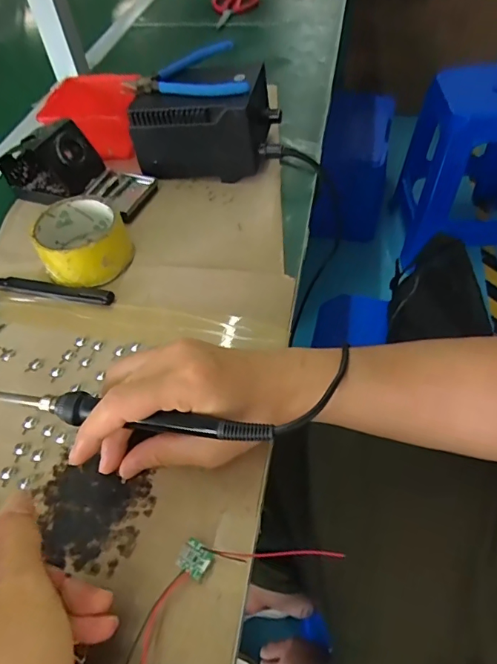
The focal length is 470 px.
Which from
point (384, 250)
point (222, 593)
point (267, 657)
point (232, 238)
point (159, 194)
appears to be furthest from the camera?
point (384, 250)

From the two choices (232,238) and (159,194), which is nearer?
(232,238)

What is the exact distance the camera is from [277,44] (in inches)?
31.63

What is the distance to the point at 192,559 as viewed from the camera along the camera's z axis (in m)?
0.287

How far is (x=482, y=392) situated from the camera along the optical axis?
13.49 inches

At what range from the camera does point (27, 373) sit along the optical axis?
394 mm

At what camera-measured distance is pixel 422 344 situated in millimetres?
377

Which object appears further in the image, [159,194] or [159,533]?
[159,194]

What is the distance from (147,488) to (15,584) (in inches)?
4.48

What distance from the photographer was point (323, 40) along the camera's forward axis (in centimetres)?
77.9

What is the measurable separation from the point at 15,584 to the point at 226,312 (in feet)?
0.850

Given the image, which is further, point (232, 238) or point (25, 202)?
point (25, 202)

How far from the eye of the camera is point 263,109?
1.787ft

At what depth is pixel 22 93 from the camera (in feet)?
3.998

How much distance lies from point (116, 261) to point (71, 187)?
0.443ft

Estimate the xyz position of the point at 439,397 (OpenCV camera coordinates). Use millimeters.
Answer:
(139, 48, 339)

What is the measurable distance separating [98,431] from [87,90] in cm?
49.8

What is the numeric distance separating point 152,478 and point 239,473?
6.2cm

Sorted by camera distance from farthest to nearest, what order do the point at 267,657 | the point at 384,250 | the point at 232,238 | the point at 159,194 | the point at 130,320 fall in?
the point at 384,250, the point at 267,657, the point at 159,194, the point at 232,238, the point at 130,320

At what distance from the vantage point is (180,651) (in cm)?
26.9

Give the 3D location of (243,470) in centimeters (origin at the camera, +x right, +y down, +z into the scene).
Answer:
(-0.3, 9.7, 32.6)

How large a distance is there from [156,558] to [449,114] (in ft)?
4.139

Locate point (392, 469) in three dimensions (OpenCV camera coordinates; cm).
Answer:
(13.2, 12.6, 42.9)
